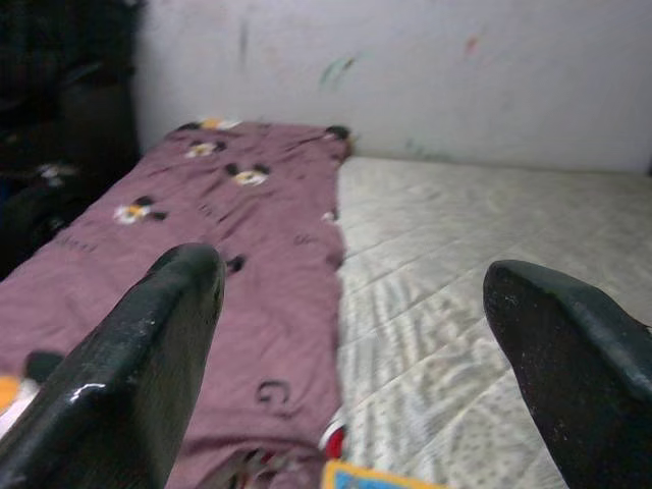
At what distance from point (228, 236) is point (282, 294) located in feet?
0.77

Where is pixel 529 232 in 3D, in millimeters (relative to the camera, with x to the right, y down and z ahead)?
(481, -27, 985)

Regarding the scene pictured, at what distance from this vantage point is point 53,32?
0.94m

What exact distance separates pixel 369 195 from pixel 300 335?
60.7cm

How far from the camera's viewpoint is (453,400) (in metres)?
0.55

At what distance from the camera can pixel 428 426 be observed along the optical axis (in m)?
0.52

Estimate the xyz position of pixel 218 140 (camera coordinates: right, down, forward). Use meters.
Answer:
(-0.335, -0.319, 1.269)

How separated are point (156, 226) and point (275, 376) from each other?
49.2 cm

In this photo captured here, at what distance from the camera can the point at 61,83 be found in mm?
987

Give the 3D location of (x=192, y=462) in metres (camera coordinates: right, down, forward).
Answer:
(-0.127, 0.203, 0.385)

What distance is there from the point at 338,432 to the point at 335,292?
0.916 ft

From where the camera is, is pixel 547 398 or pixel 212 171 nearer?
pixel 547 398

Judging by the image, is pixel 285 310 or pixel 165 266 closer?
pixel 165 266

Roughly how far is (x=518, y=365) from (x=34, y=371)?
623 millimetres

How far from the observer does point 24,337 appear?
1.922ft

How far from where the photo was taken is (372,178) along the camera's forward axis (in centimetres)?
123.1

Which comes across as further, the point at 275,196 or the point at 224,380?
the point at 275,196

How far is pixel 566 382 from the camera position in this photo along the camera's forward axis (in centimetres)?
7.0

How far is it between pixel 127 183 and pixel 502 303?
3.606 ft

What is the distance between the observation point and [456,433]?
0.51 meters

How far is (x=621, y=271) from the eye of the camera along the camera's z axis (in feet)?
2.82

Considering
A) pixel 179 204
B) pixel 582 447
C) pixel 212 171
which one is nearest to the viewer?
pixel 582 447

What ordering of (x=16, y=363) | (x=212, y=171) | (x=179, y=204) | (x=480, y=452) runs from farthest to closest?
(x=212, y=171) → (x=179, y=204) → (x=16, y=363) → (x=480, y=452)
